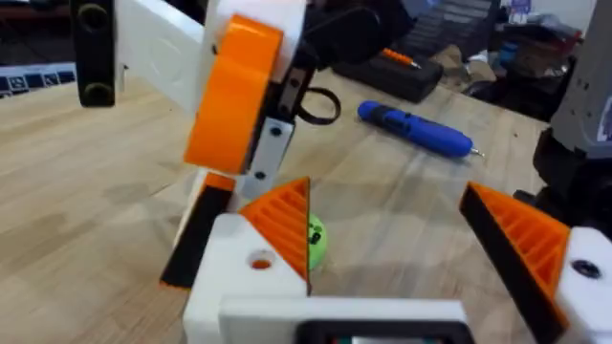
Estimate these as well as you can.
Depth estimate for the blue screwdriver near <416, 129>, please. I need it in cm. 59.5 centimetres.
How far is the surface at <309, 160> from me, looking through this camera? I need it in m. 0.516 metres.
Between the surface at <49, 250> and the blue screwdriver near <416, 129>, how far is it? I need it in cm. 52.9 centimetres.
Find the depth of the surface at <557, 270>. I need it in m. 0.112 metres.
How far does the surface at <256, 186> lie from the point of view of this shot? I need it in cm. 24.4 centimetres.
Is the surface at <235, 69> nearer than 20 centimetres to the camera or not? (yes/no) Yes.
